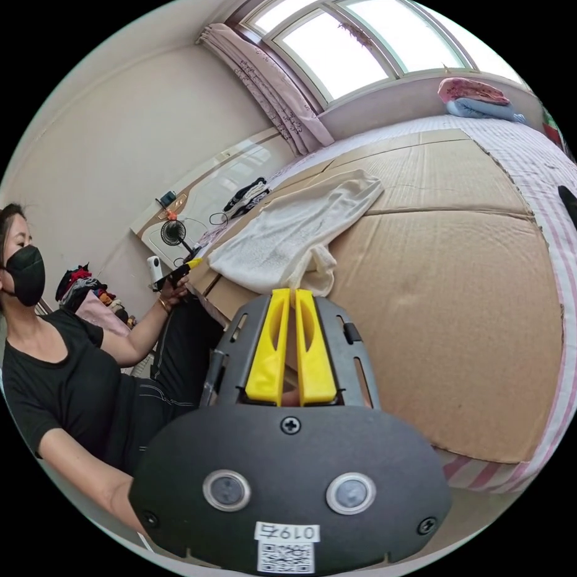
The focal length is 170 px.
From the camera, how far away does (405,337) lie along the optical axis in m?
0.159

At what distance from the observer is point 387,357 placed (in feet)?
0.521

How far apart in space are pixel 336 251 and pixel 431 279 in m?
0.182

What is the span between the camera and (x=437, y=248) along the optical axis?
19.0cm

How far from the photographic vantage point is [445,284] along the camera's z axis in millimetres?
159

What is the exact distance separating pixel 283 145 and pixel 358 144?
1.620 meters

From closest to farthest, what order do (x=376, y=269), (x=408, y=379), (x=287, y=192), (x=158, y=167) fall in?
(x=408, y=379) → (x=376, y=269) → (x=287, y=192) → (x=158, y=167)

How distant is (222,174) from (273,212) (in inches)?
69.62

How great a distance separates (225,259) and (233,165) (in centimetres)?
198.8

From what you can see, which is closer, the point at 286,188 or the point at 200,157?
the point at 286,188

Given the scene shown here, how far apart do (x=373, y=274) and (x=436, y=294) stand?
96mm

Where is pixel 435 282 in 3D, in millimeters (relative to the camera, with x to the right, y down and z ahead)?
(182, -7, 169)

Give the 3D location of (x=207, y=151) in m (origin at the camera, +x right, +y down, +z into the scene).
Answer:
(-1.074, -1.800, 1.715)

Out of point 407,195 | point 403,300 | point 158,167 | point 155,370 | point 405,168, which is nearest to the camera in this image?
point 403,300

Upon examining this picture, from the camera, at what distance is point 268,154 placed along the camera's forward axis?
212.7cm

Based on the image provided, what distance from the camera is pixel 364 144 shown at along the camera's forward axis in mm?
1077

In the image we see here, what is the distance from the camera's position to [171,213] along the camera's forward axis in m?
1.544

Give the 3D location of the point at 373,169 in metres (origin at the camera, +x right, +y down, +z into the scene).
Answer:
(0.305, -0.430, 0.496)

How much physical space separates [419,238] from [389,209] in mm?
121

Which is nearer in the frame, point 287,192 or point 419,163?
point 419,163

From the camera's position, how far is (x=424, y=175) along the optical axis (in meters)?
0.305

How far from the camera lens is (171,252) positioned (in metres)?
1.590

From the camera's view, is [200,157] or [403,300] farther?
[200,157]
